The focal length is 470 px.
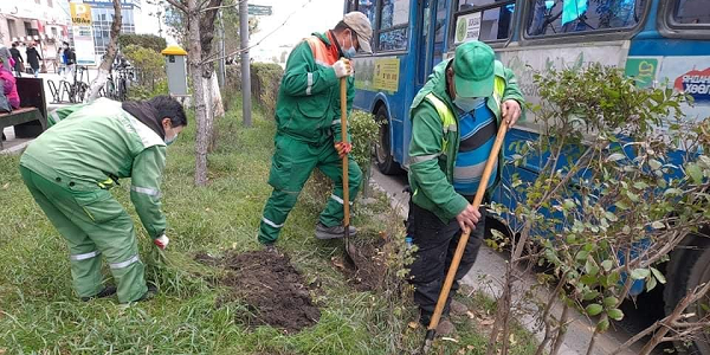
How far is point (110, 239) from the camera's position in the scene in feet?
8.45

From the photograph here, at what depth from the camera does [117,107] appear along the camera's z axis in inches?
103

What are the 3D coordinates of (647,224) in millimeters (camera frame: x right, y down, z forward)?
(939, 150, 1509)

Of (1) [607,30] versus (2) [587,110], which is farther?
(1) [607,30]

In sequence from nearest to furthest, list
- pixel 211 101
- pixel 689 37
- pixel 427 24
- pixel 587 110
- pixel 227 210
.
1. pixel 587 110
2. pixel 689 37
3. pixel 227 210
4. pixel 427 24
5. pixel 211 101

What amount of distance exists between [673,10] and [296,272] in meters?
2.73

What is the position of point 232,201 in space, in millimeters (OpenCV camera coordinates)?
(-1215, 241, 4668)

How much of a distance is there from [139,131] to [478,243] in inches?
79.5

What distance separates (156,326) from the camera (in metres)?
2.42

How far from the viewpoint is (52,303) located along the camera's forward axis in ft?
8.55

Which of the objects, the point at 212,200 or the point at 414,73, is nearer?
the point at 212,200

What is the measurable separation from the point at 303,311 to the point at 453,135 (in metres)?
1.35

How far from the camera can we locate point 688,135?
1690mm

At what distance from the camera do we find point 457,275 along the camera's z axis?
287cm

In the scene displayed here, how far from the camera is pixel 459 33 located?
475cm

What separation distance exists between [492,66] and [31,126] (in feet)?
26.4

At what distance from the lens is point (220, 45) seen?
46.1 feet

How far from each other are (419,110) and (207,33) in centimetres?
596

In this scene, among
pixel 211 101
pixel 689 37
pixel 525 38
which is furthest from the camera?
pixel 211 101

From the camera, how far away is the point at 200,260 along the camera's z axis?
126 inches

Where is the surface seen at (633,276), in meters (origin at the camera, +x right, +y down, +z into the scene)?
(0.83, 0.29, 1.40)

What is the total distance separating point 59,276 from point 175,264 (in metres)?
0.68
